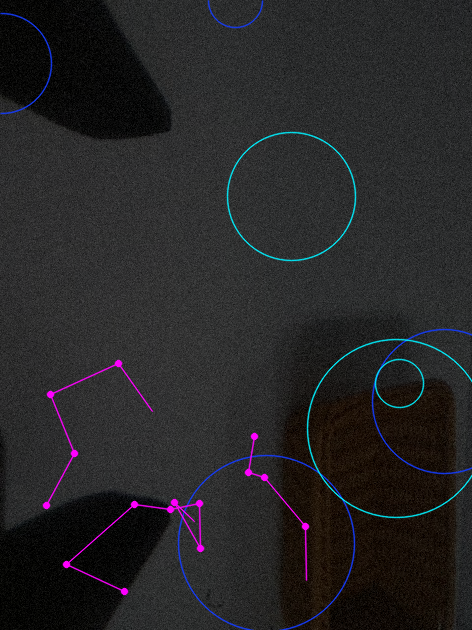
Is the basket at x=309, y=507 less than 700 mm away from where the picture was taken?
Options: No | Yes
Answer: Yes
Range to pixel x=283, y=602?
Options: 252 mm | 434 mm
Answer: 434 mm
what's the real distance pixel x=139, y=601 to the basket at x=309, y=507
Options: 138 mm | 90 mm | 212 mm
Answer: 138 mm
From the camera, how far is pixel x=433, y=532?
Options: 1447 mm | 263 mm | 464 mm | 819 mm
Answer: 464 mm
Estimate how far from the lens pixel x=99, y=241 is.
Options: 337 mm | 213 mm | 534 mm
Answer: 337 mm
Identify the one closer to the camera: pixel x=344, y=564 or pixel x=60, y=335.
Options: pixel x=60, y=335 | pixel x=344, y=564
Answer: pixel x=60, y=335
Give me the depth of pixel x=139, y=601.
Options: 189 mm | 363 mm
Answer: 363 mm
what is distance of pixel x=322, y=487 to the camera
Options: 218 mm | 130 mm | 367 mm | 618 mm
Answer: 367 mm
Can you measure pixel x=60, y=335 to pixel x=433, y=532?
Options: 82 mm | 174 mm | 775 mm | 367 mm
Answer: 367 mm
